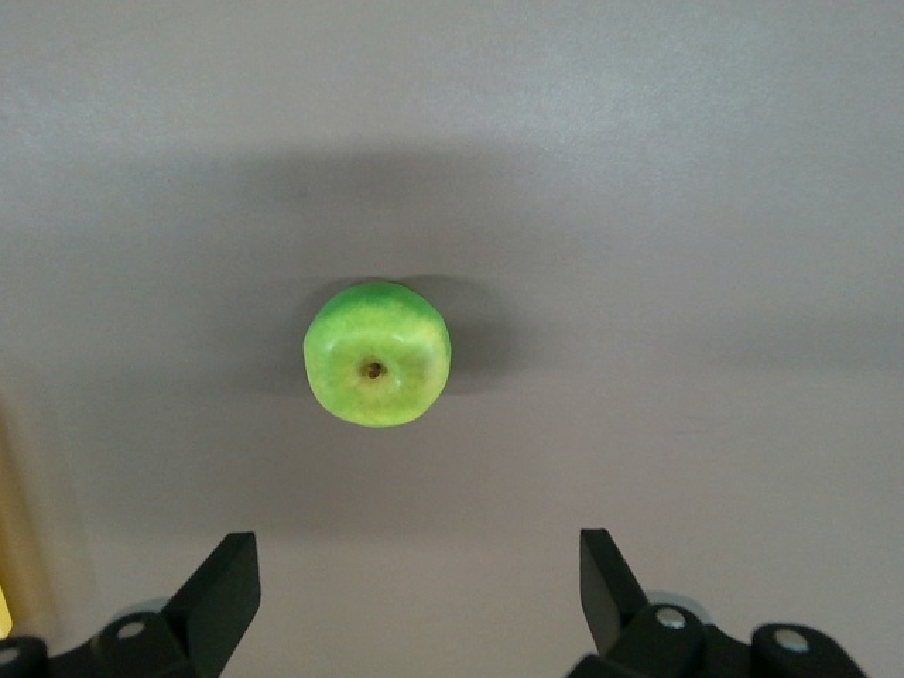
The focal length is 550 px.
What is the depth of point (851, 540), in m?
0.38
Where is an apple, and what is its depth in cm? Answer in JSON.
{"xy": [377, 349], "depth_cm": 28.1}
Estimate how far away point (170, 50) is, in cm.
29.7
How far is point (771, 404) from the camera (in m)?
0.35
